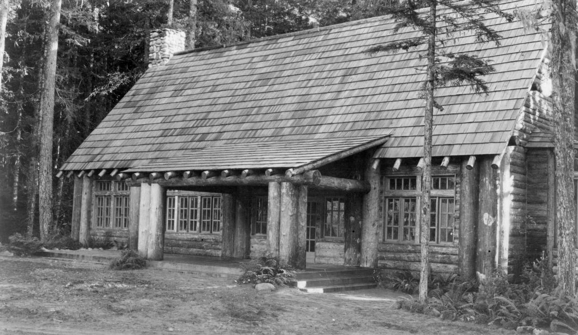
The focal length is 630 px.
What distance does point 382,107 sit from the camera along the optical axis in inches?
604

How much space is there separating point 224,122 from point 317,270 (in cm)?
635

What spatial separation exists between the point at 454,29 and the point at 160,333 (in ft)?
25.3

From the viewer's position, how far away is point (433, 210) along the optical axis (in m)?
14.0

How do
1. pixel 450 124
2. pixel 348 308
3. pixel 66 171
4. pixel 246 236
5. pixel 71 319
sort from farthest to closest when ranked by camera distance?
pixel 66 171 > pixel 246 236 > pixel 450 124 > pixel 348 308 > pixel 71 319

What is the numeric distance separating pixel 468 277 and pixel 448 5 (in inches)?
217

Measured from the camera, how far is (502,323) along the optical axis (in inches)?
377

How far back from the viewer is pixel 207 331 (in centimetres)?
862

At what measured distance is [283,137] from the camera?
16.1m

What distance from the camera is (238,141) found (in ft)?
55.4

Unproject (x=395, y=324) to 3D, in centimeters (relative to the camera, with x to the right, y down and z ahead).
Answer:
(161, 237, 948)

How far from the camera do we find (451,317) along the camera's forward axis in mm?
10039

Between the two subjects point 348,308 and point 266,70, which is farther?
point 266,70

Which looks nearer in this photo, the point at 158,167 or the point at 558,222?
the point at 558,222

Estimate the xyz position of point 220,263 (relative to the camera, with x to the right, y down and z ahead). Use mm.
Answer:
(-1640, 2295, 15055)

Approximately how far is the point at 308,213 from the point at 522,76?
6185 millimetres

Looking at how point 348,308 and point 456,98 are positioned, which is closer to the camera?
point 348,308

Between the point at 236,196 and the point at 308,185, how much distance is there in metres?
4.85

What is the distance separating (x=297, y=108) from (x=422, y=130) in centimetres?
408

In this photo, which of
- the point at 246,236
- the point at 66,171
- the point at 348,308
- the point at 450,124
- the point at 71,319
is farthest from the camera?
the point at 66,171

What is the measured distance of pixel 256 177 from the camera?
13.1 meters

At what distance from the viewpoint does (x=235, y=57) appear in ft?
69.4

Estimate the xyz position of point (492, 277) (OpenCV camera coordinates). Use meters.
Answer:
(3.93, 2.11, 12.09)
